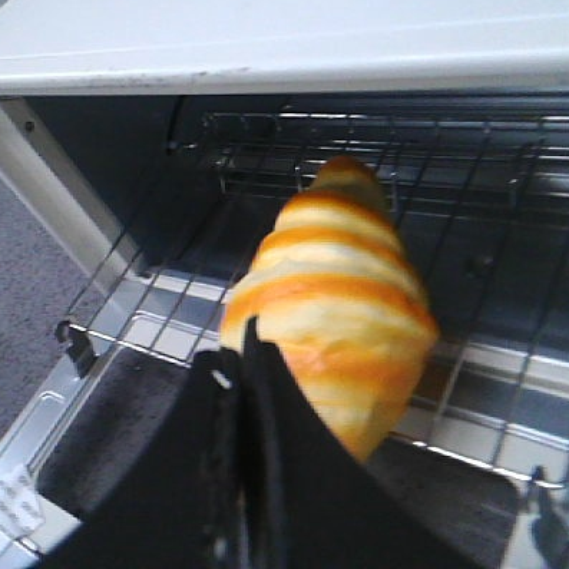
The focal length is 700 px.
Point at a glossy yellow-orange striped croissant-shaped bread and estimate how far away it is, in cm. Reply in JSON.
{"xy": [333, 290], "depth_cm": 24.5}
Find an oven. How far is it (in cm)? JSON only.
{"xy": [520, 132], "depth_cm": 39.0}
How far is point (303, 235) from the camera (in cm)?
27.1
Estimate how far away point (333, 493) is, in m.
0.072
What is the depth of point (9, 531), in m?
0.340
